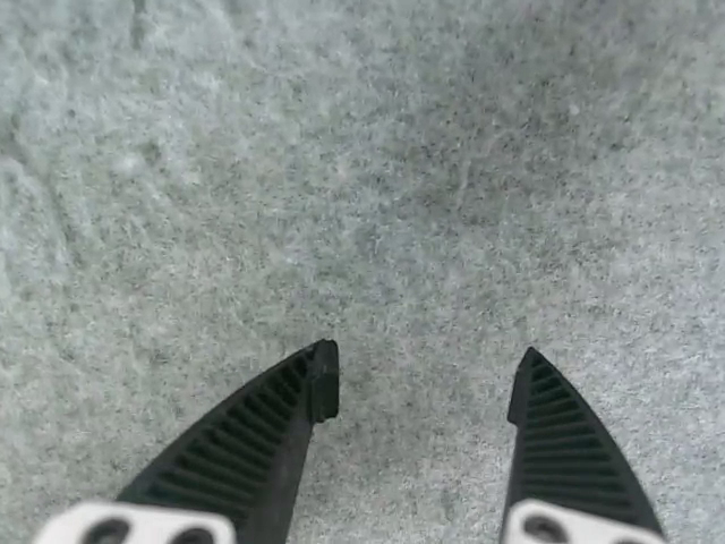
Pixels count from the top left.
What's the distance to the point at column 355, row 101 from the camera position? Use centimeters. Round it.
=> Seen from the camera, the point at column 355, row 101 lies at a depth of 17 centimeters.
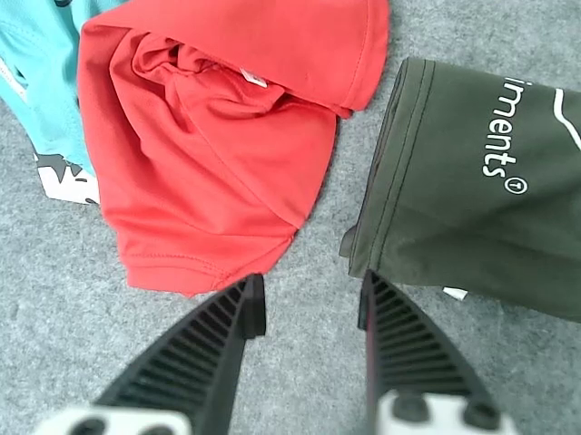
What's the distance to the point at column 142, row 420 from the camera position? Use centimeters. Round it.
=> Seen from the camera, the point at column 142, row 420 lies at a depth of 7 centimeters.
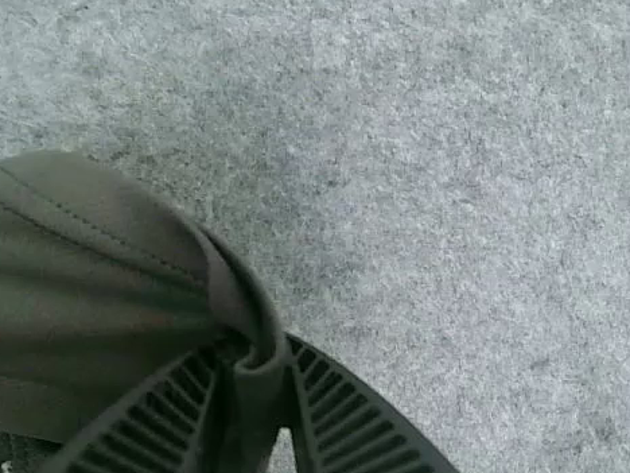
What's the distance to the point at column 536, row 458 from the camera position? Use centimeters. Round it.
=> Seen from the camera, the point at column 536, row 458 lies at a depth of 26 centimeters.
